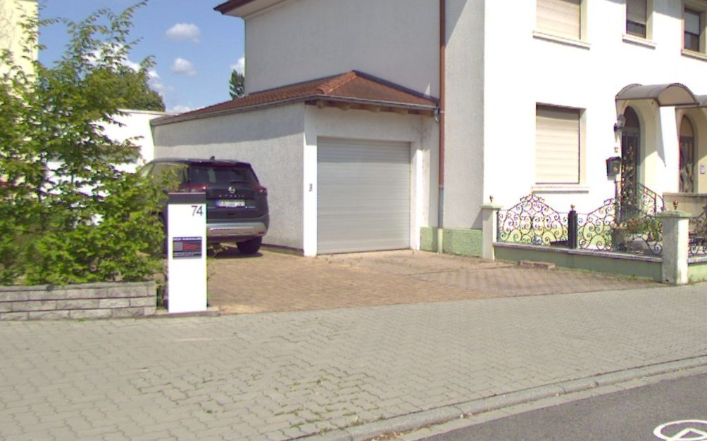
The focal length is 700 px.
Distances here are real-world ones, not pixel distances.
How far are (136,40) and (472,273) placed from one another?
578cm

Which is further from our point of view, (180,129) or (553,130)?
(180,129)

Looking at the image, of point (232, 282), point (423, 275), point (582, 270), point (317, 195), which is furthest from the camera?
point (317, 195)

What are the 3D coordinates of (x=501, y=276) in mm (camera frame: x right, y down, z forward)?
(2176, 789, 10155)

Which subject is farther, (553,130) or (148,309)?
(553,130)

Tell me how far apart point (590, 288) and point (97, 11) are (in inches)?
264

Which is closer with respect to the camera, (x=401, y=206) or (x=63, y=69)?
(x=63, y=69)

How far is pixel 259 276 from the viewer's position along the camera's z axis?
1006 centimetres

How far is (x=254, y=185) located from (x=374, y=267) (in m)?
2.67

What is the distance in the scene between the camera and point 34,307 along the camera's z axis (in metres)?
6.70

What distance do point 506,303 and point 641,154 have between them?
9865 millimetres

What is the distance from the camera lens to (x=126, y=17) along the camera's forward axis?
269 inches

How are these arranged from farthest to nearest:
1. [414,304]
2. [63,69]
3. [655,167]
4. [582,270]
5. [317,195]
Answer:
[655,167] → [317,195] → [582,270] → [414,304] → [63,69]

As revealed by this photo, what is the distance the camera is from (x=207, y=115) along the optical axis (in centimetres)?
1563

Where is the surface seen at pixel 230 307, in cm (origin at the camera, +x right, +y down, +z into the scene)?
(-131, 89, 761)

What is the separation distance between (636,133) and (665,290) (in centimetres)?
785

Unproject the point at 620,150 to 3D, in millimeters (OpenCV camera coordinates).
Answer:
(5933, -1487, 15188)

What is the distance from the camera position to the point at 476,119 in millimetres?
12801

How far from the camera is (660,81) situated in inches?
632

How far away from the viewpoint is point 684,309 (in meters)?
8.04

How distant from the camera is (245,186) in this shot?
1208 cm

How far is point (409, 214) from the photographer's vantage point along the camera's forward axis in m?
14.2

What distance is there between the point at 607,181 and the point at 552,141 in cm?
186
